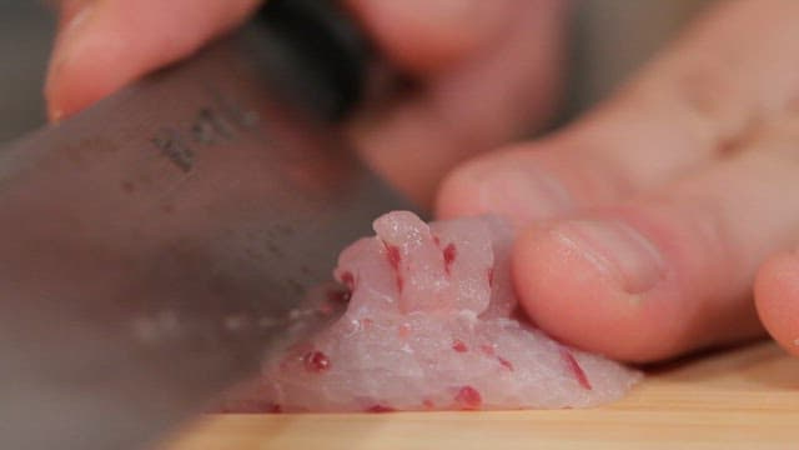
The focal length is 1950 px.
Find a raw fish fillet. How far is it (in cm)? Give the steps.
Location: (427, 331)
Opposite edges: (296, 331), (637, 373)
Span in the image = √((637 - 296)² + (373 - 331)²) = 344 px
Actual span ≈ 3.7 cm
Depth = focal length · actual span / span in the image = 1950 · 3.7 / 344 = 21.0 cm
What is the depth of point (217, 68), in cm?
24.1
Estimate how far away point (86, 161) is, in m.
0.205
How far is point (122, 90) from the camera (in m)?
0.225
